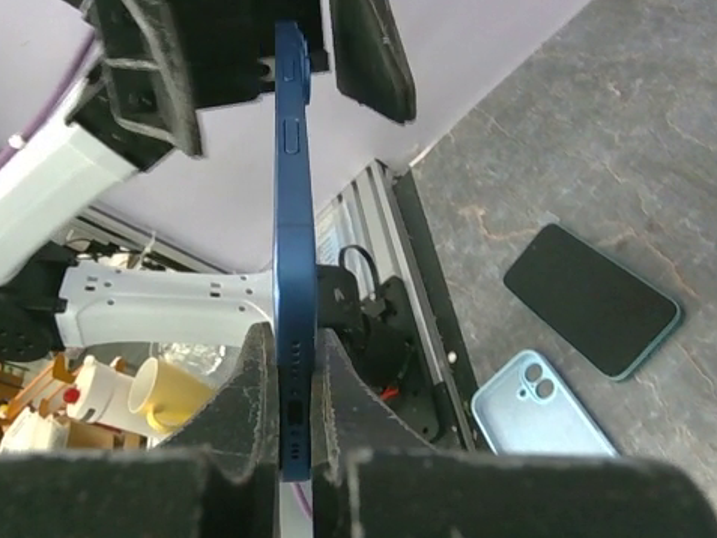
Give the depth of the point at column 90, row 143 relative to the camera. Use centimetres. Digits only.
34
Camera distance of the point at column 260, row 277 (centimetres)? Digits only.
52
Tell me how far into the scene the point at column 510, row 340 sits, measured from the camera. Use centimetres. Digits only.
52
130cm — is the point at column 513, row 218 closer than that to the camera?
Yes.
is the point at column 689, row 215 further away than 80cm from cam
No.
